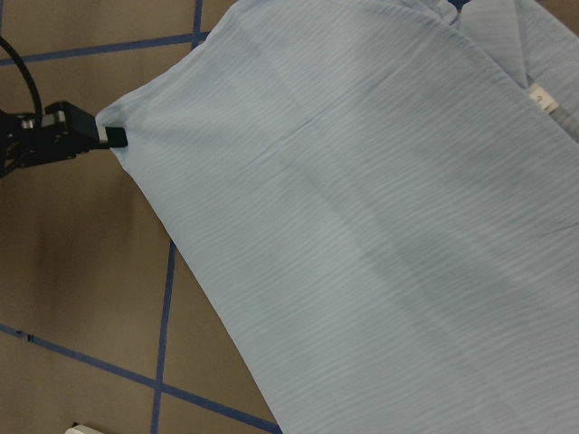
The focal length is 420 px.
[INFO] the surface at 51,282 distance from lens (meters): 0.56
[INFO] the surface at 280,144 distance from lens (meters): 0.41
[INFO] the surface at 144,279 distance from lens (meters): 0.49
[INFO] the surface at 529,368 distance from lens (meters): 0.31
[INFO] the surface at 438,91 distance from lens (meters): 0.35
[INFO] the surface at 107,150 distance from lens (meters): 0.52
